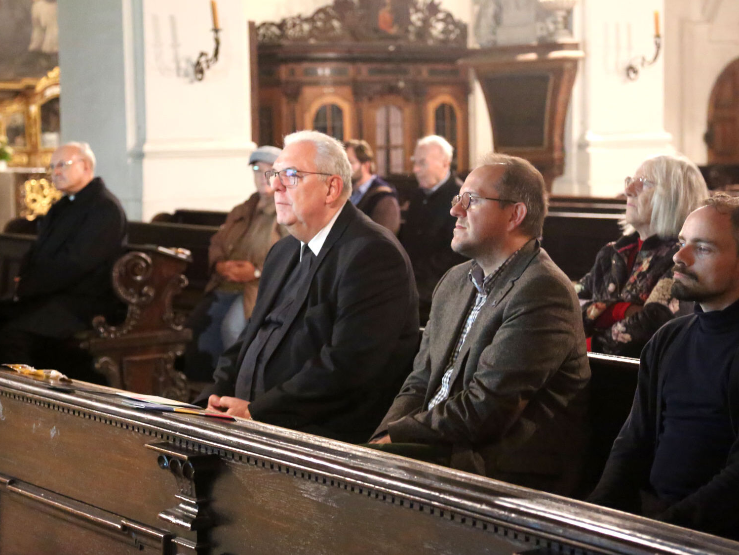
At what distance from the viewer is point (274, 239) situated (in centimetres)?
551

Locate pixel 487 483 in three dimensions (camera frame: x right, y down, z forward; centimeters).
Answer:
(21, 36, 201)

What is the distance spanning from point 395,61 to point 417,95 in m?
0.51

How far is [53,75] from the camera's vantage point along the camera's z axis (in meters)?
14.3

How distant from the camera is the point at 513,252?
289 cm

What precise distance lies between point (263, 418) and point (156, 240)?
13.8 feet

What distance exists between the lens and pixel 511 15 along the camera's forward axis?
448 inches

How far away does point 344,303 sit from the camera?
3310 mm

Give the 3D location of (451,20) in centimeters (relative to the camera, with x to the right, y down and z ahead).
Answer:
(97, -301, 1335)

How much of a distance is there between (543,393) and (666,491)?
415 millimetres

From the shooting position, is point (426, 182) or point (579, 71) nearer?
point (426, 182)

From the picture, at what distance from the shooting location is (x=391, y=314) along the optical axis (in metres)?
3.33

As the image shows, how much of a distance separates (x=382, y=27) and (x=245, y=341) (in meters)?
9.87

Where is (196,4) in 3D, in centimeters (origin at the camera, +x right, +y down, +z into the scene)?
(-139, -219, 918)

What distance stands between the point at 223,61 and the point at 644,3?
15.2 feet

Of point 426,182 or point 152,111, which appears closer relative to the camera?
point 426,182

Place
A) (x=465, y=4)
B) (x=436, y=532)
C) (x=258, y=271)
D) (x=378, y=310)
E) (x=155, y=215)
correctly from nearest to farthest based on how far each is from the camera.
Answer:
(x=436, y=532)
(x=378, y=310)
(x=258, y=271)
(x=155, y=215)
(x=465, y=4)

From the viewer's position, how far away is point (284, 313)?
350 centimetres

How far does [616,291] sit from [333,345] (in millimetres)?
1022

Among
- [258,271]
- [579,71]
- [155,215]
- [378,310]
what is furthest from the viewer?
[579,71]

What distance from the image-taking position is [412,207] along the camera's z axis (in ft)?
20.7

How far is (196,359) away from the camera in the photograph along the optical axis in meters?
5.84

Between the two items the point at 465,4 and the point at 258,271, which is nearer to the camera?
the point at 258,271
